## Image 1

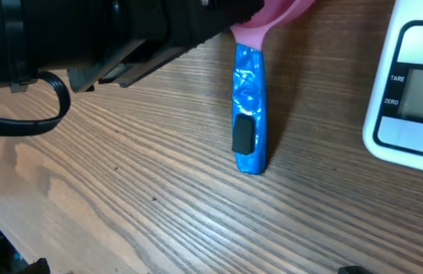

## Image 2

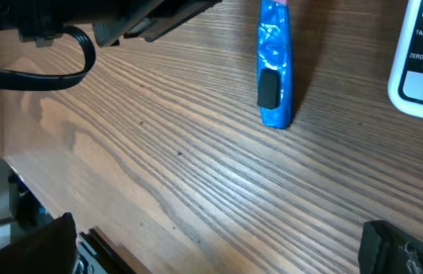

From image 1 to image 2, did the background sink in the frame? No.
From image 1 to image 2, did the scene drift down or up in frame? Up.
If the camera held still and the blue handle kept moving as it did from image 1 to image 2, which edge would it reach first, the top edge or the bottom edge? The top edge.
